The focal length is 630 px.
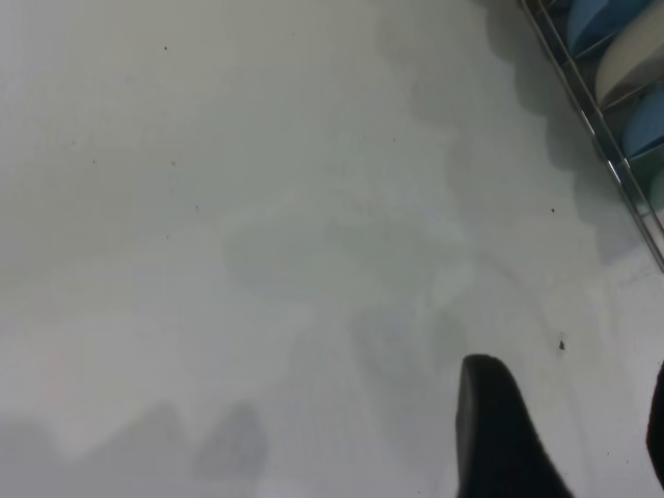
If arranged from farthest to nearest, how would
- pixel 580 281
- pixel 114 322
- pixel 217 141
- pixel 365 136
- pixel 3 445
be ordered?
pixel 580 281 → pixel 365 136 → pixel 217 141 → pixel 114 322 → pixel 3 445

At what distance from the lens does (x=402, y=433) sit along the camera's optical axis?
0.27 m

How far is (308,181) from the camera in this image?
0.28m

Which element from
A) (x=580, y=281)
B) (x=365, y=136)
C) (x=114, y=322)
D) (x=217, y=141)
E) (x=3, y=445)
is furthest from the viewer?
(x=580, y=281)

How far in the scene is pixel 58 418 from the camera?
198 millimetres

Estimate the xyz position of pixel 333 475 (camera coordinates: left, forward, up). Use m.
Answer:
(0.002, 0.243, -0.083)

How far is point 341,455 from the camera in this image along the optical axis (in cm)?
24.7

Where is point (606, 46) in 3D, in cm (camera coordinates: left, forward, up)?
(-14.8, 35.6, 11.7)

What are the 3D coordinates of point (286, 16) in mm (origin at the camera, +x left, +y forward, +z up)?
(24, 295, 111)

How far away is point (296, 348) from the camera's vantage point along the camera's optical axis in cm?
24.9

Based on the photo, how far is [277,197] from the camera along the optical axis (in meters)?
0.26

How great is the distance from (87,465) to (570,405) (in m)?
0.23

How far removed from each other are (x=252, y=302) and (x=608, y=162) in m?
0.26

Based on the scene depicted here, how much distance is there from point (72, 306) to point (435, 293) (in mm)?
158

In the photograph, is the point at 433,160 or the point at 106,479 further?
the point at 433,160

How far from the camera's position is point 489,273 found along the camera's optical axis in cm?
31.9

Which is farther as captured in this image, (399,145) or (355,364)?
(399,145)

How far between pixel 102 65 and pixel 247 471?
158 mm

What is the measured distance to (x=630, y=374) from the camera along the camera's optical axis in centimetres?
35.6

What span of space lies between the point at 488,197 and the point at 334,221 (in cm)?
10.0

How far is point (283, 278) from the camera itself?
0.836 feet

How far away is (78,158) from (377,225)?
128mm

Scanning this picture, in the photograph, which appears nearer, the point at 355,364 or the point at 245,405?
the point at 245,405
